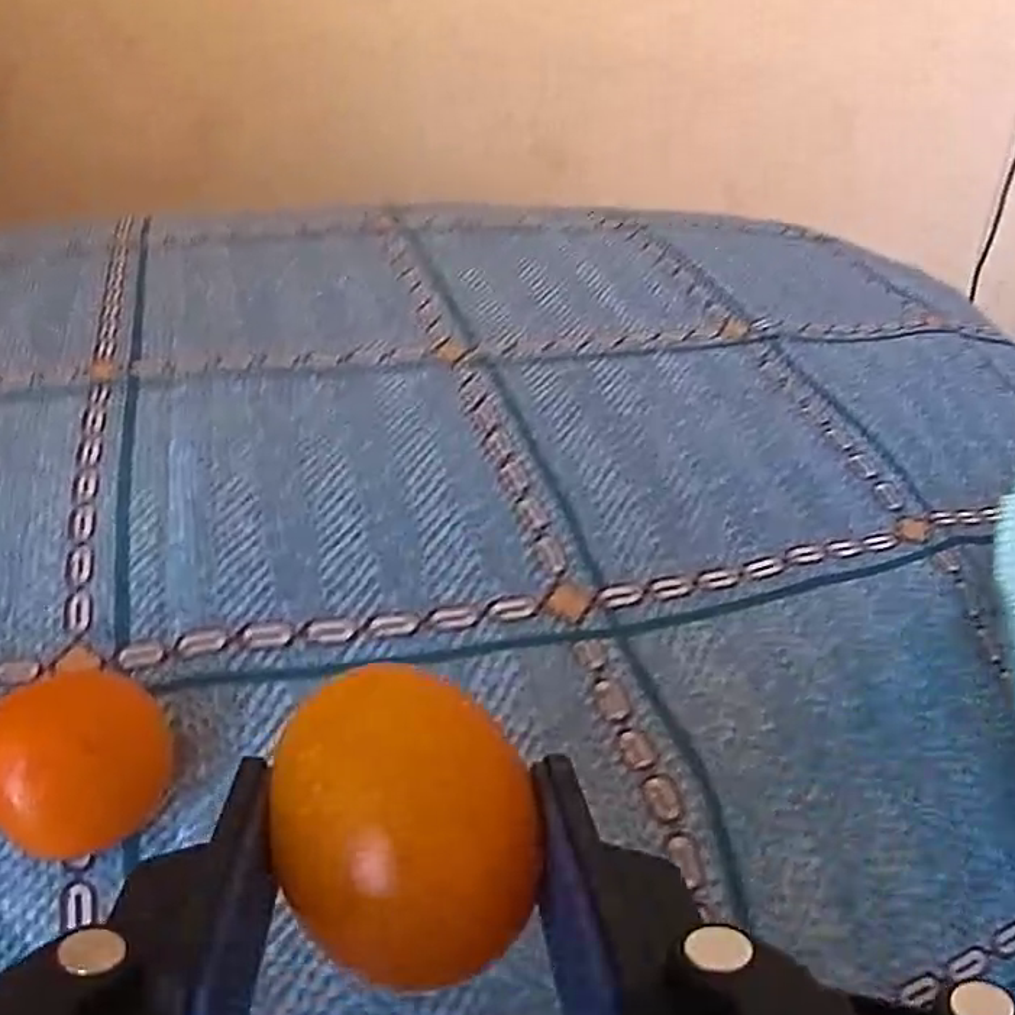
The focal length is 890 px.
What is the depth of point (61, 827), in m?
0.156
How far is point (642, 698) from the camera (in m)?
0.210
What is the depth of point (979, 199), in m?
1.067
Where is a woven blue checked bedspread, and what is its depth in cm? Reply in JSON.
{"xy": [659, 482], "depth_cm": 27.0}
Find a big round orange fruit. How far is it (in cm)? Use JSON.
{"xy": [401, 802], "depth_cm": 10.2}
